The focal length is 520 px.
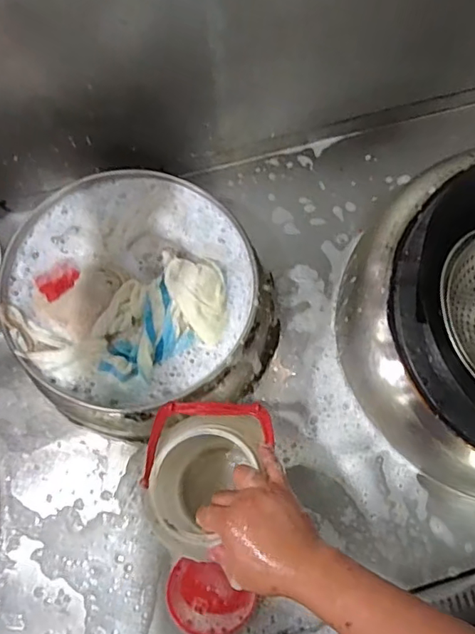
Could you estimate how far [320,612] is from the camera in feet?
1.418

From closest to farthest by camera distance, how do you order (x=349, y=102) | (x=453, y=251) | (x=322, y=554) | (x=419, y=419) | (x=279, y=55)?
(x=322, y=554), (x=453, y=251), (x=419, y=419), (x=279, y=55), (x=349, y=102)

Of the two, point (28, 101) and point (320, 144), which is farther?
point (320, 144)

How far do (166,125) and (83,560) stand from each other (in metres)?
0.657

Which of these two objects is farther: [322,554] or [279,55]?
[279,55]

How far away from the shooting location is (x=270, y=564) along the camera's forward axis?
468mm

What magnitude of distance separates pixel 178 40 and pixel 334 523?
0.689 meters

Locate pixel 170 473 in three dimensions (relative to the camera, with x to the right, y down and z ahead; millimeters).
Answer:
(-95, 229, 731)

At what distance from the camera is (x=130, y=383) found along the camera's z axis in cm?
67.2

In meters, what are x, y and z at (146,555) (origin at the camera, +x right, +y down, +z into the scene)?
(-0.131, 0.348, 0.721)

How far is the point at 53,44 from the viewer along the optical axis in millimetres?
691

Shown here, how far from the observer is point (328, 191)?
3.025ft

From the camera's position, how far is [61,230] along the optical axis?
0.764 metres

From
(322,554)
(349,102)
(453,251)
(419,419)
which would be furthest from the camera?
(349,102)

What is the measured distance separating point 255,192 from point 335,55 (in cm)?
23.2

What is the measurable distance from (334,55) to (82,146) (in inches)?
15.38

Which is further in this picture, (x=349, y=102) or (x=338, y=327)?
(x=349, y=102)

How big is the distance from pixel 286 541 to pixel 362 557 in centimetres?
29.3

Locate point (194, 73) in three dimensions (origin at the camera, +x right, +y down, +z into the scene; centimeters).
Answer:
(-5.5, -32.6, 77.7)

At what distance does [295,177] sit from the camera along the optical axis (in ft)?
3.072

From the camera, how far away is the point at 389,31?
0.790 meters

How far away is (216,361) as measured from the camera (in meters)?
0.680

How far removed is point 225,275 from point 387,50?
0.424 metres
